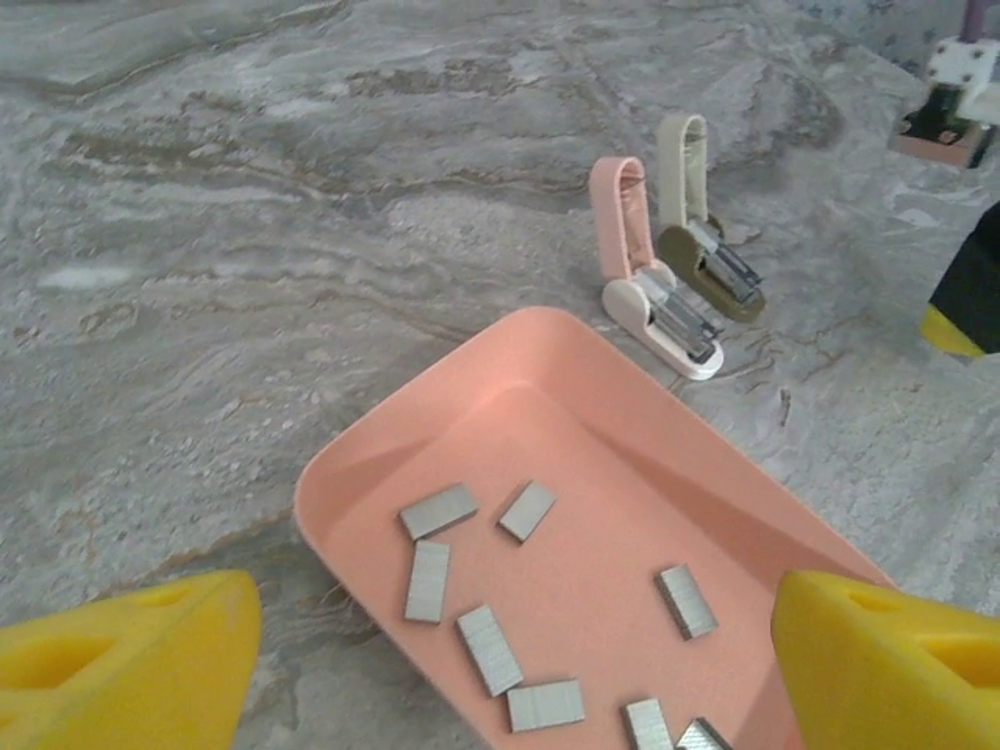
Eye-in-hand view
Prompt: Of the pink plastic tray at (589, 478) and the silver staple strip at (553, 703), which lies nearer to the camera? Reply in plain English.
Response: Pretty sure it's the silver staple strip.

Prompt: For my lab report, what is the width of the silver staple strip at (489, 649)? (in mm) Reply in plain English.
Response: 12 mm, roughly.

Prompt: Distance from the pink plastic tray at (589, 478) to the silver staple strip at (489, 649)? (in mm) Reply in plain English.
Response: 80 mm

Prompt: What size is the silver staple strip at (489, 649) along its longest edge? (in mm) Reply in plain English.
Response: It's 27 mm long.

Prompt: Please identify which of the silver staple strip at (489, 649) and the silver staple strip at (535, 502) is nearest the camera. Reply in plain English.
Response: Should be the silver staple strip at (489, 649).

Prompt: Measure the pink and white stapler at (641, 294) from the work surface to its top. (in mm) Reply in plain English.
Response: It's 66 mm tall.

